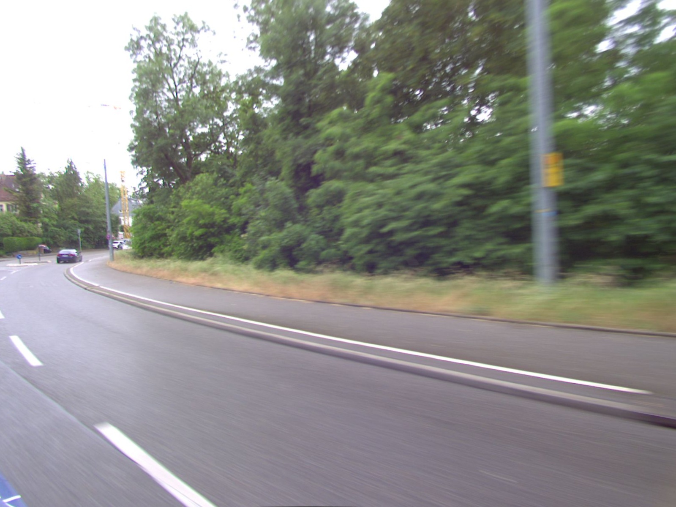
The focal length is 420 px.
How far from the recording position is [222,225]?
1058 inches

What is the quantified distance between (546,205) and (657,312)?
333 centimetres

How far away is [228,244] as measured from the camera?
2505 cm

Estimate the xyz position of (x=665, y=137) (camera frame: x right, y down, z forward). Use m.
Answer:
(6.67, -2.31, 9.04)

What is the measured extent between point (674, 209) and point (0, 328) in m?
13.8

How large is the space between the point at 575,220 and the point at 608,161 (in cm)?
258

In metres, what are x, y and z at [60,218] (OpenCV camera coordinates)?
(-52.01, -6.36, 75.87)

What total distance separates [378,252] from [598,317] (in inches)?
271

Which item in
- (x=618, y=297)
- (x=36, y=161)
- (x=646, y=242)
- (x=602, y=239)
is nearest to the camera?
(x=618, y=297)

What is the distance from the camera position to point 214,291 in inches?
557

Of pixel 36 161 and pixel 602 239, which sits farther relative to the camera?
pixel 36 161

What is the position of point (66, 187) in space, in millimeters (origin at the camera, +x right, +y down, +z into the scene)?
(-51323, -12176, 76746)

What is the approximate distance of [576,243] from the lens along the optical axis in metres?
10.1

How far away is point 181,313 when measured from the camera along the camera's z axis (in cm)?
1012

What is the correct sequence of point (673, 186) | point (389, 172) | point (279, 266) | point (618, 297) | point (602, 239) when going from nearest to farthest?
1. point (618, 297)
2. point (673, 186)
3. point (602, 239)
4. point (389, 172)
5. point (279, 266)

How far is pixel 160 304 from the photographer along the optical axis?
39.1 ft

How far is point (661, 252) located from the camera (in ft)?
31.2

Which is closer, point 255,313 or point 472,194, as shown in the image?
point 255,313

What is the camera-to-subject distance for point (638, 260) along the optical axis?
8.81 m

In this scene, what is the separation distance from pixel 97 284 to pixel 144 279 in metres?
2.31

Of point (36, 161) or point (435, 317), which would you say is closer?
point (435, 317)

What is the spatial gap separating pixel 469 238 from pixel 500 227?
0.74 m

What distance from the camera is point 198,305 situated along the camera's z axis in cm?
1132
